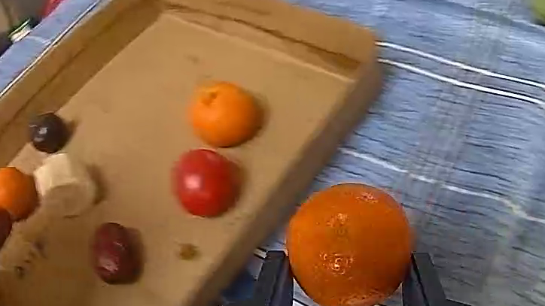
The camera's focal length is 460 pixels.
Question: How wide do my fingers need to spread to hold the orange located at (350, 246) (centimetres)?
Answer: 3.2 centimetres

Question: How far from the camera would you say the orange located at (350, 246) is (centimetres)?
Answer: 10.6 centimetres

